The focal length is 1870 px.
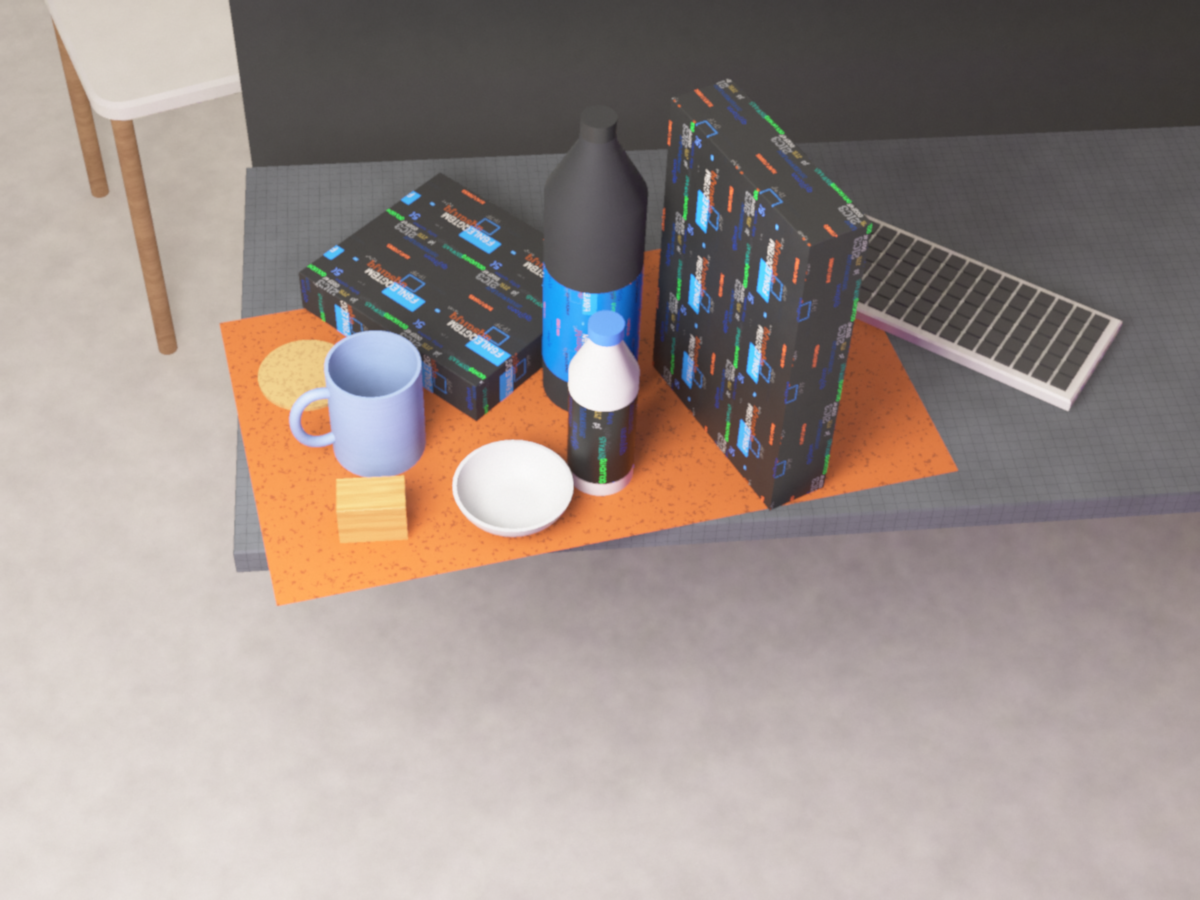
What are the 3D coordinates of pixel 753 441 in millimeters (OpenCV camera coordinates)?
(134, -7, 1625)

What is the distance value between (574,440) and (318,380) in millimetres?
271

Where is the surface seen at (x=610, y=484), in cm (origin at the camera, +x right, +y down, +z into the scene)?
(0.9, 3.0, 164.5)

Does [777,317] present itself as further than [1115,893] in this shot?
No

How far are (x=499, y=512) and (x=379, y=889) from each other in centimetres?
73.0

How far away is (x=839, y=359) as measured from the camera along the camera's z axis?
1.54 m

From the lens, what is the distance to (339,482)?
1598 millimetres

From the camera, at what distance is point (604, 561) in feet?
8.23

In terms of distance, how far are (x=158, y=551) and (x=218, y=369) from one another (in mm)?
341

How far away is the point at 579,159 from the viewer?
1.53 m

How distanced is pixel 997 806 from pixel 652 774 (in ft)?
1.38

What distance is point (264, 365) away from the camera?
1.74 meters

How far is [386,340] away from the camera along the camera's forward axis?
164.2 centimetres

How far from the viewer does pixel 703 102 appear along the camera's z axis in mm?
1524

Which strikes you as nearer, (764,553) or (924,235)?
(924,235)

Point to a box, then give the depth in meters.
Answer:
(442,291), 1.752 meters

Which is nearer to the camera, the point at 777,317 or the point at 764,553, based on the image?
the point at 777,317

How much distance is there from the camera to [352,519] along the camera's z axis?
1587 mm

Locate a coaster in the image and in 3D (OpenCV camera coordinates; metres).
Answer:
(294,373), at (-0.284, -0.071, 1.736)
